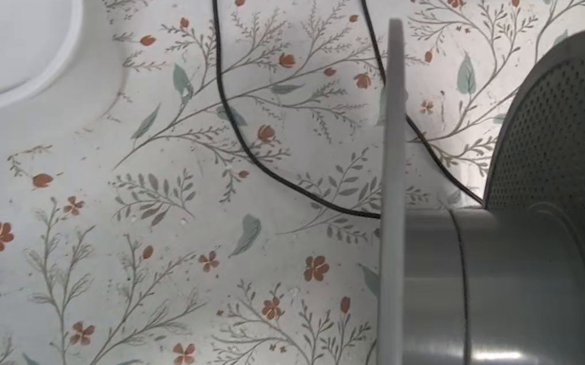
point (583,67) distance from viewpoint = 10.9 cm
camera depth of point (122,142) = 29.4 cm
point (256,21) z-depth = 30.5 cm
depth at point (440,22) = 28.6 cm
sensor-to-point (570,29) distance = 27.1 cm
